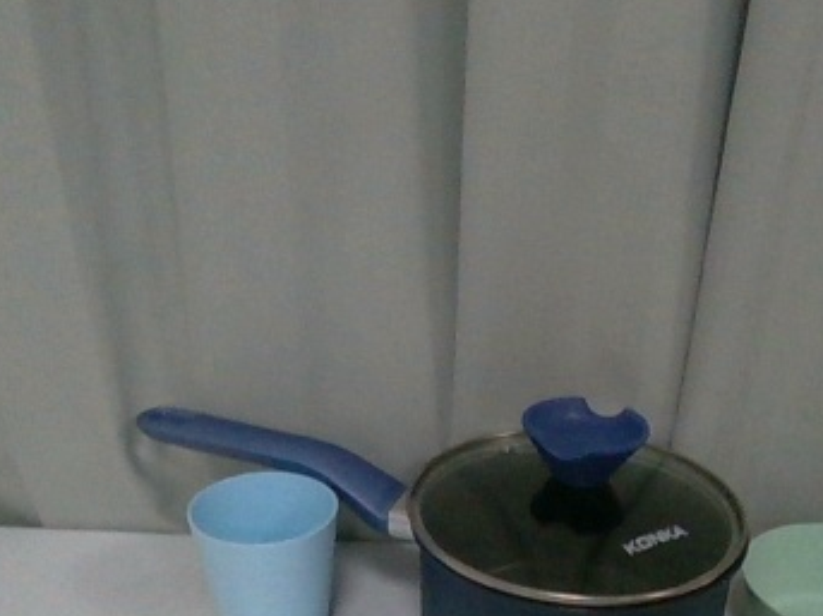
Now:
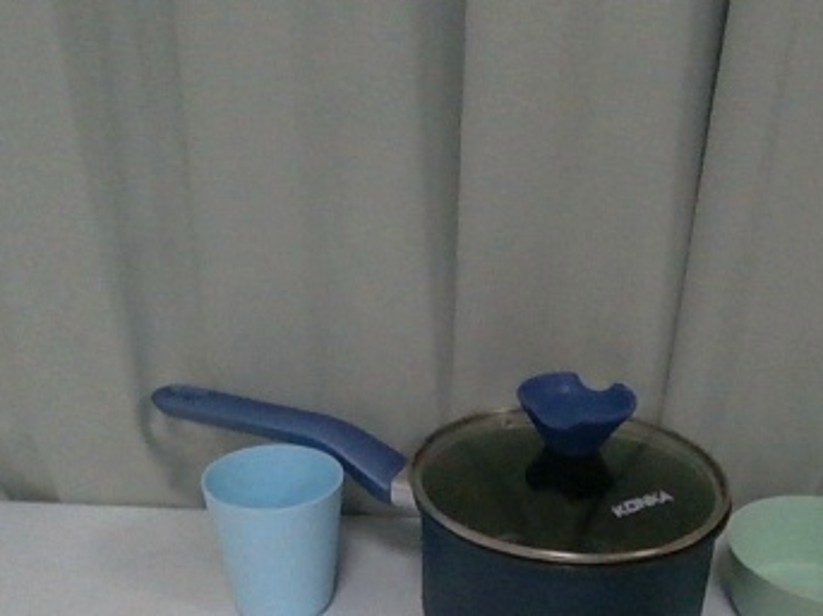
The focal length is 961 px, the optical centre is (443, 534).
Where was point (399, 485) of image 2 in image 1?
[397, 515]
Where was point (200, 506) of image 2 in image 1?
[187, 534]
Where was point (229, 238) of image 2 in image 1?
[216, 254]
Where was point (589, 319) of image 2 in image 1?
[597, 340]
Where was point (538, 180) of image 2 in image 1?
[544, 195]
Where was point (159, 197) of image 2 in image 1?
[143, 211]
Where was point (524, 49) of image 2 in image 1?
[530, 55]
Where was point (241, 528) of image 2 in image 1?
[228, 564]
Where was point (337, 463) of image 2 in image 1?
[331, 493]
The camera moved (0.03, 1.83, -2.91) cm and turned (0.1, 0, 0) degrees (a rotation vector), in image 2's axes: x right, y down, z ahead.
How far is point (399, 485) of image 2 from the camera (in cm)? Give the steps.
Same point in image 1: (397, 515)
Lens distortion: small
Corrected for the turn = (397, 515) rotated by (-0.1, 0, 0) degrees = (397, 517)
Parallax in y = 517 - 485 = 32 px
Pixels from centre = 517 - 534 = -17 px
Depth = (focal length * move down - pixels from centre * move ahead) / parallax = (961 * 1.83 - (-17) * (-2.91)) / 32 = (1758.63 - 49.47) / 32 = 1709.16 / 32 = 53.4 cm
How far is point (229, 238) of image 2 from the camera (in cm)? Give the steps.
Same point in image 1: (216, 254)
Lens distortion: small
Corrected for the turn = (216, 254) rotated by (-0.1, 0, 0) degrees = (216, 256)
Parallax in y = 256 - 238 = 18 px
Pixels from centre = 256 - 534 = -278 px
Depth = (focal length * move down - pixels from centre * move ahead) / parallax = (961 * 1.83 - (-278) * (-2.91)) / 18 = (1758.63 - 808.98) / 18 = 949.65 / 18 = 52.8 cm
